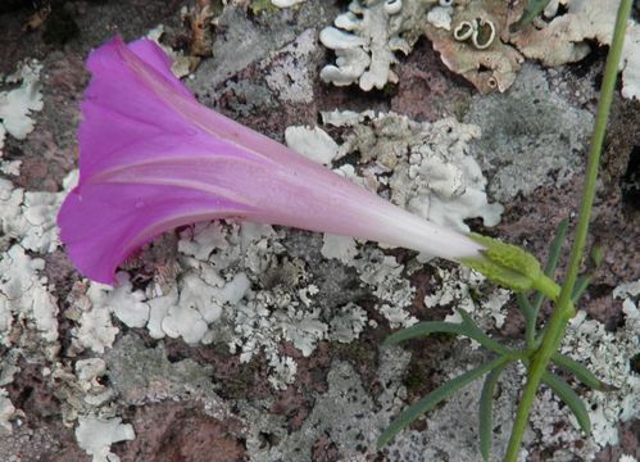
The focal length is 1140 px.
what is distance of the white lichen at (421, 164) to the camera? roughly 6.5 inches
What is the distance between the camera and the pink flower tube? roughly 5.9 inches
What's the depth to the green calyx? roughly 5.7 inches
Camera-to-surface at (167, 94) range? roughly 5.9 inches
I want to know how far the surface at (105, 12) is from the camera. roughly 6.7 inches
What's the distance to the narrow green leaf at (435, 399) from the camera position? roughly 6.3 inches
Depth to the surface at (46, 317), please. roughly 6.5 inches
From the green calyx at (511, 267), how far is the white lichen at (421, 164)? roughly 1.0 inches
